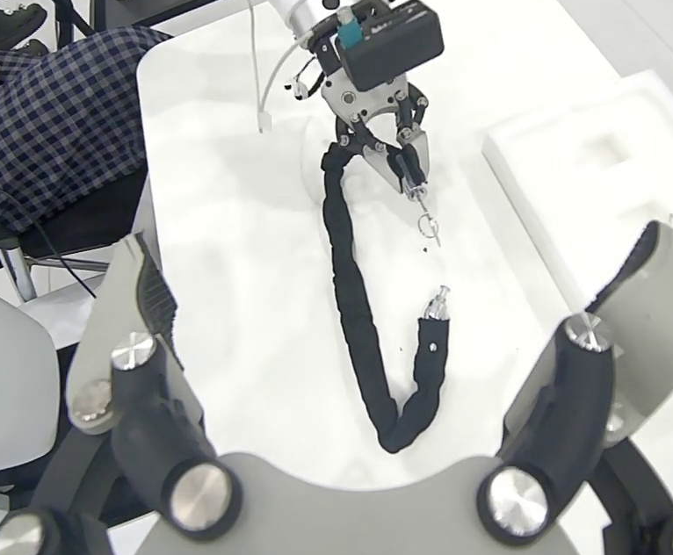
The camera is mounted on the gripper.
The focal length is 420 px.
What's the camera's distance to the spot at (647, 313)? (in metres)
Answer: 0.076 metres.
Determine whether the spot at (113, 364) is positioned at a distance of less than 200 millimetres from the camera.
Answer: Yes.
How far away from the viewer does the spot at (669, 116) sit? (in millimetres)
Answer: 385 millimetres.
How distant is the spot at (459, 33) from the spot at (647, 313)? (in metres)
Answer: 0.560 metres.
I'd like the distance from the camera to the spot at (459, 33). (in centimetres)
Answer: 51.0 centimetres.
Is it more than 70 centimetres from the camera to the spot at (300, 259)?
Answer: No.
